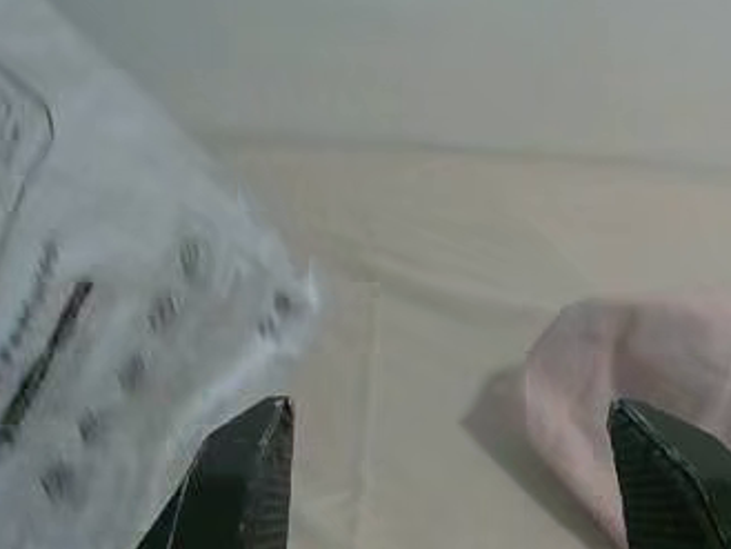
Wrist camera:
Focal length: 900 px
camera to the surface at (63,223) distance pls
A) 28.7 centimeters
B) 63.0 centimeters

A

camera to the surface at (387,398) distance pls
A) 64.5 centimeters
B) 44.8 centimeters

A

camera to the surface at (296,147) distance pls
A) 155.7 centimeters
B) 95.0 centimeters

B

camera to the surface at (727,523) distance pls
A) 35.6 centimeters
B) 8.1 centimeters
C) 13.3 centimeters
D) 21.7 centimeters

B

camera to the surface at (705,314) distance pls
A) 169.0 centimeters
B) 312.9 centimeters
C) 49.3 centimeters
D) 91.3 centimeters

C

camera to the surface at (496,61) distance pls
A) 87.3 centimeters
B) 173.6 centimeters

A

